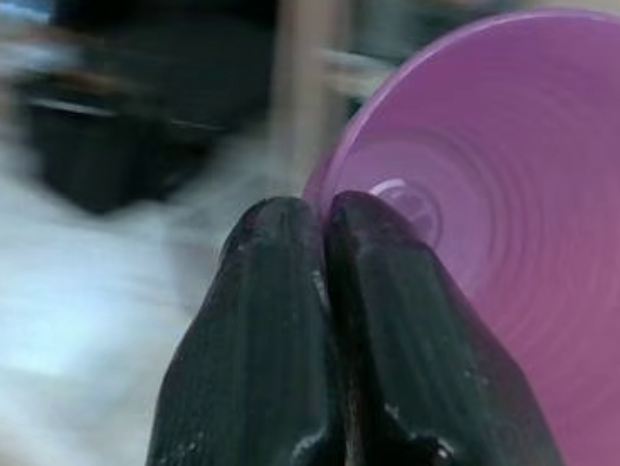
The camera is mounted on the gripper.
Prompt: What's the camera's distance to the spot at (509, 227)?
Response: 0.151 m from the camera.

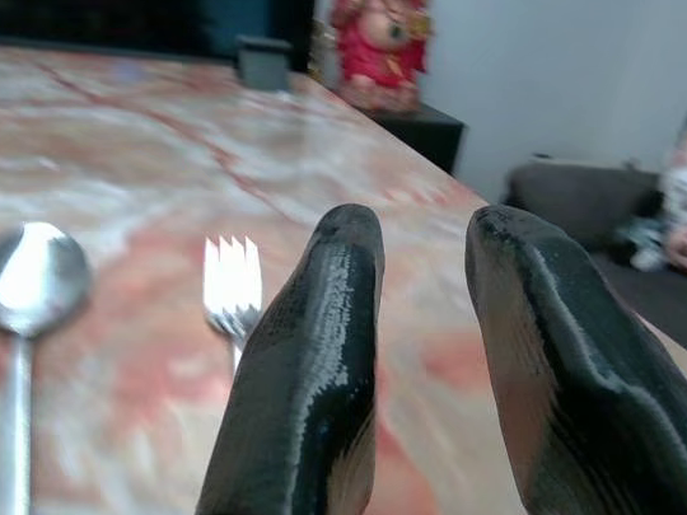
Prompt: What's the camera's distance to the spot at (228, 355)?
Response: 0.244 m from the camera.

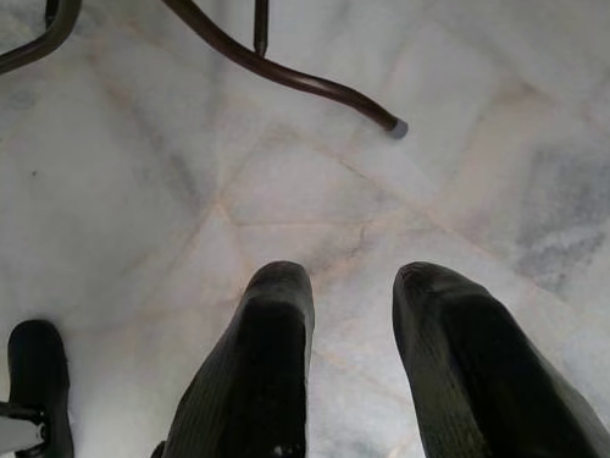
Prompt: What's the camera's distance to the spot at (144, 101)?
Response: 0.714 m from the camera.

